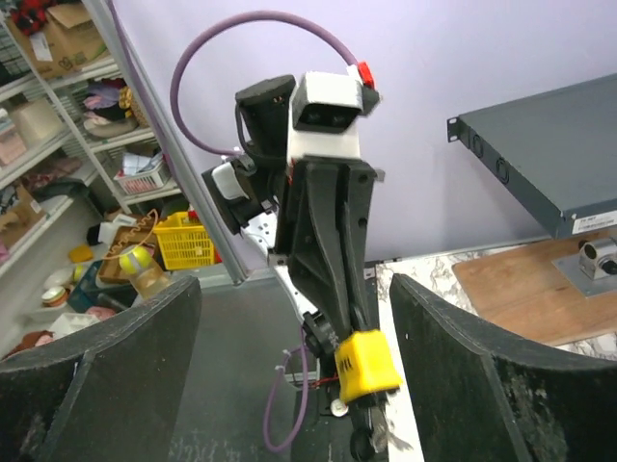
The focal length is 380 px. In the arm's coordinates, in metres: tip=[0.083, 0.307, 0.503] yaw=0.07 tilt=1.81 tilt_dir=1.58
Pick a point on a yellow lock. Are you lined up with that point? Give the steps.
Yellow lock: at (364, 365)
Where the gripper would land if lowered straight down: (357, 450)
Gap right in the picture ≈ 0.016 m
Gap up in the picture ≈ 0.023 m
Picture right, in the arm's axes = (cos(yaw), sin(yaw)) = (cos(0.07), sin(0.07)) = (0.998, 0.070)
Picture up, in the arm's axes = (-sin(yaw), cos(yaw)) = (-0.070, 0.998)
Move = gap right × picture right + gap up × picture up = 0.016 × (0.998, 0.070) + 0.023 × (-0.070, 0.998) = (0.014, 0.024) m
New position = tip + move = (0.083, 0.307) + (0.014, 0.024) = (0.097, 0.331) m
Distance to move = √(0.014² + 0.024²) = 0.028 m
Lined up (within 0.02 m)? 0.028 ≥ 0.02, so no
